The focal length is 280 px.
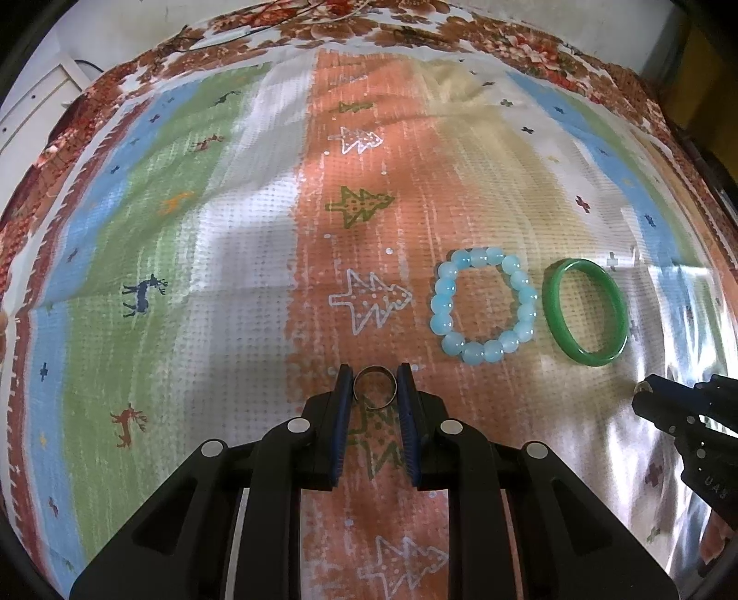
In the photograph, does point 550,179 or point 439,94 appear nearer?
point 550,179

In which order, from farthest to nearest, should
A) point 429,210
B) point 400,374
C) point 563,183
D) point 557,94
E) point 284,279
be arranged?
point 557,94 → point 563,183 → point 429,210 → point 284,279 → point 400,374

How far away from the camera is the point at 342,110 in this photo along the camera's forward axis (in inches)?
8.55

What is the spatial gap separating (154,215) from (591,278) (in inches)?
12.70

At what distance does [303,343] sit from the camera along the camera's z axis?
131 millimetres

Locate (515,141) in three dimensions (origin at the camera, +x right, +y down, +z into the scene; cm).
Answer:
(13.7, -15.8, 21.7)

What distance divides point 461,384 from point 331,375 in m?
0.061

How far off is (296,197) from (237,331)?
0.093m

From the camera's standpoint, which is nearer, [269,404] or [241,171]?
[269,404]

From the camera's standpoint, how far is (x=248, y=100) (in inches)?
8.88

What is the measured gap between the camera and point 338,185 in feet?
0.574

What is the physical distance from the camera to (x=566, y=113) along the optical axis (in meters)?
0.290

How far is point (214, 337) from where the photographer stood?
12.7 centimetres

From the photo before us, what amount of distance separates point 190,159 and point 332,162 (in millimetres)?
134

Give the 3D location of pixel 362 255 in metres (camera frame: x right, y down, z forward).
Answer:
(-0.007, -0.027, 0.154)

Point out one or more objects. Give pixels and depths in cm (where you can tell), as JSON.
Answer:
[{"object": "cloth", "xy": [231, 259], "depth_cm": 14.7}, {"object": "green bangle", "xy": [585, 312]}, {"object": "bead bracelet", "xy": [483, 306]}, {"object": "plain metal ring", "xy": [376, 387]}]

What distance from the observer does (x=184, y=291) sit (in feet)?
0.446

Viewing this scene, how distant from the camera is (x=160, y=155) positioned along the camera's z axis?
0.626ft
